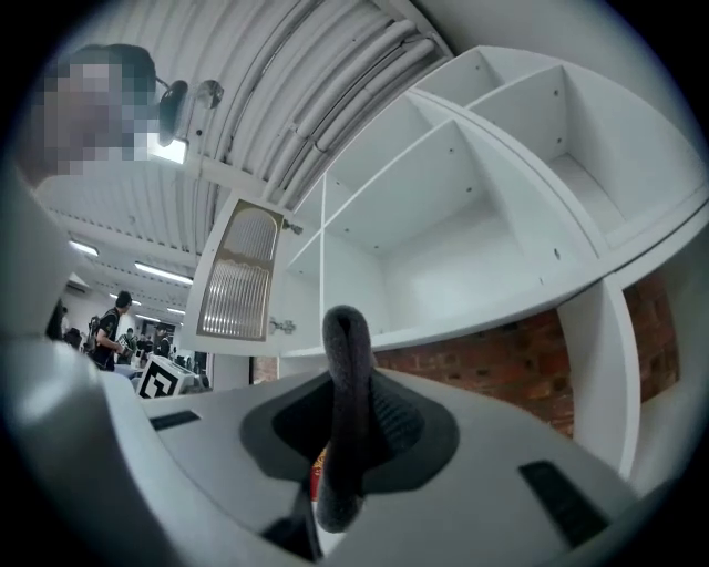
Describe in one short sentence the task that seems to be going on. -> The gripper seems to be working at an open white cabinet, perhaps to put something in or take something out.
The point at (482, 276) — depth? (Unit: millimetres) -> approx. 343 millimetres
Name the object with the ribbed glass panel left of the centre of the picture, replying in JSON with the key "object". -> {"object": "cabinet door"}
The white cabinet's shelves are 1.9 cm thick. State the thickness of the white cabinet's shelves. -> The white cabinet's shelves are 1.9 cm thick.
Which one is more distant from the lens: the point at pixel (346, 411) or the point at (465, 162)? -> the point at (465, 162)
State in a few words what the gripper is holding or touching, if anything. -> Nothing clearly visible
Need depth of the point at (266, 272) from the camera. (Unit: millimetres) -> approx. 574 millimetres
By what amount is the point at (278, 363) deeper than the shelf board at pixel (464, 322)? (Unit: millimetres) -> approx. 340 millimetres
